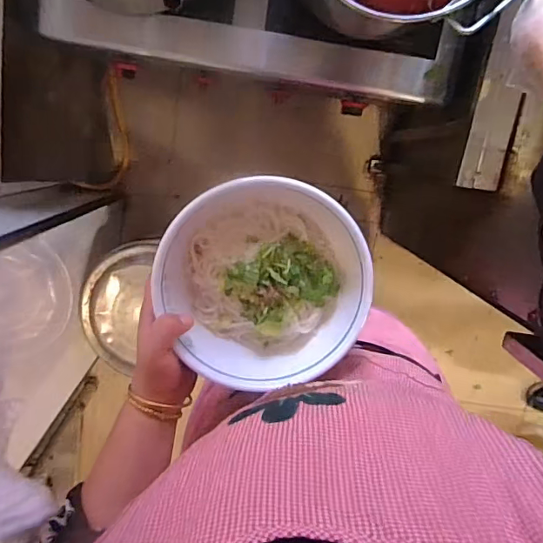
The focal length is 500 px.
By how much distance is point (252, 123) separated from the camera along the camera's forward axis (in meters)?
1.25

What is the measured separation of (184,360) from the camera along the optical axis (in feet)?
1.45

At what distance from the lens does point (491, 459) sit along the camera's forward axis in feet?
0.88

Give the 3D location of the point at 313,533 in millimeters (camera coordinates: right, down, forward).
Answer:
(20, 125, 233)

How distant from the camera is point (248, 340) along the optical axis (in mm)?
499

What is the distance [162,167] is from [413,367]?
947 mm

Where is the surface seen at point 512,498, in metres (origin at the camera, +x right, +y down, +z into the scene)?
(0.115, 0.109, 0.239)

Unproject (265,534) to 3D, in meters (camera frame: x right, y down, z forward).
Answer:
(-0.003, 0.126, 0.233)

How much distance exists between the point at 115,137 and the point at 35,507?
3.414 ft

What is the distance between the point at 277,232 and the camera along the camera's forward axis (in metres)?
0.47

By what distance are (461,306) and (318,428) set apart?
1.27m

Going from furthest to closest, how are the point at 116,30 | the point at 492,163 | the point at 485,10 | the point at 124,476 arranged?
the point at 116,30 → the point at 492,163 → the point at 485,10 → the point at 124,476

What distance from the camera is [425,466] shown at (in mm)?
275

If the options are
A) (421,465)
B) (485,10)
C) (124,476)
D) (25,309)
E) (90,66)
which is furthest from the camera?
(90,66)

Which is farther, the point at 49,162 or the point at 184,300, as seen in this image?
the point at 49,162

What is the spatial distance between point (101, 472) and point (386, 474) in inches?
10.66

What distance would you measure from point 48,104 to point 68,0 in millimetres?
237

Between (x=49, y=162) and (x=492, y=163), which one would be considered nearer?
(x=492, y=163)

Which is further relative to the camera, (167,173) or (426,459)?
(167,173)

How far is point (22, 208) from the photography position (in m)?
0.94

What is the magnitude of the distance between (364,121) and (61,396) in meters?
0.96

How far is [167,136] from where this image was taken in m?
1.25

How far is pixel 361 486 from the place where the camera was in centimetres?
26.9
